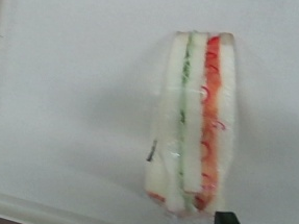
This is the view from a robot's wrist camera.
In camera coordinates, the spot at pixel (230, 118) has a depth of 27.9 centimetres.
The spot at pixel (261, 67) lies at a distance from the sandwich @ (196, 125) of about 9.4 centimetres.
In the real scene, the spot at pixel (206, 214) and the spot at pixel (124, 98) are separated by 11.7 centimetres, point to point.
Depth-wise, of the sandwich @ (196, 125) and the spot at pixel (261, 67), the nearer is the sandwich @ (196, 125).
